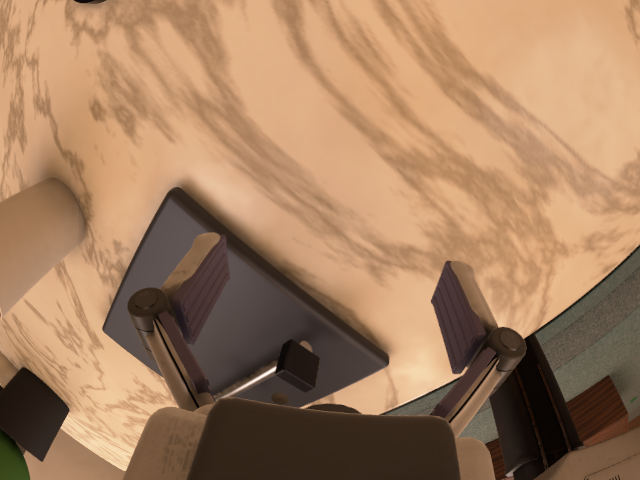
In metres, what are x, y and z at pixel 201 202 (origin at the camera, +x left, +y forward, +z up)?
(0.086, 0.210, 0.027)

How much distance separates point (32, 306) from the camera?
34.1 centimetres

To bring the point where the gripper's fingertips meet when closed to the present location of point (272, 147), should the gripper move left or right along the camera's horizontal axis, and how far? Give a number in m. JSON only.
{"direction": "left", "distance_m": 0.036}

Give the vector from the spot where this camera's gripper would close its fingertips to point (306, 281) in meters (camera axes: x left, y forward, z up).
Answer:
(0.016, 0.097, -0.019)

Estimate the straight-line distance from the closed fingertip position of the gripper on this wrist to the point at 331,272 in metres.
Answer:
0.09

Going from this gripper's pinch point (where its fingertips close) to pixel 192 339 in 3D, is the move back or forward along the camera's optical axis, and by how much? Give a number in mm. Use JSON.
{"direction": "back", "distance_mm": 31}

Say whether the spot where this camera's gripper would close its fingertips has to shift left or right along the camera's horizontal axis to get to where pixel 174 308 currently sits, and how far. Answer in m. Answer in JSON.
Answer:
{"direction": "left", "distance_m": 0.056}

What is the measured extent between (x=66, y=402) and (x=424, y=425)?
39.51 inches

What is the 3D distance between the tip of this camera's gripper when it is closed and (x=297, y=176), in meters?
0.08

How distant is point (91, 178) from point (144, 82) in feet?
0.34

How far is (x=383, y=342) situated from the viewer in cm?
25.6

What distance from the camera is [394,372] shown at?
0.905 feet

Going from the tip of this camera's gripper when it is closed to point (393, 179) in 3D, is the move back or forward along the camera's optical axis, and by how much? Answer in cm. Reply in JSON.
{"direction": "forward", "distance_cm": 5.0}

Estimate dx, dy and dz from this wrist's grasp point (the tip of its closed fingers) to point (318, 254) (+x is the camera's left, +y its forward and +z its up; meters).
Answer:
(0.007, 0.084, 0.003)

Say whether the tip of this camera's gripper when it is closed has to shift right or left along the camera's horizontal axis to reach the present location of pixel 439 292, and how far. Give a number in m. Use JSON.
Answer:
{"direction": "right", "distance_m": 0.047}

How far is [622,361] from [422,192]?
294.4cm

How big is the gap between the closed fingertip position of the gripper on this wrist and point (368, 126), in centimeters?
9.1

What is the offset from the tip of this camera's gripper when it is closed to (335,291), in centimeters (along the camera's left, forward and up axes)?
(-0.6, 9.8, -2.7)

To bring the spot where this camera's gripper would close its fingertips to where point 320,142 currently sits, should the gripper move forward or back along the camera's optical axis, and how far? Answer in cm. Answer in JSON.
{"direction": "forward", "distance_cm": 4.5}

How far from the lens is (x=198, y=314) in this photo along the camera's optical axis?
0.352ft
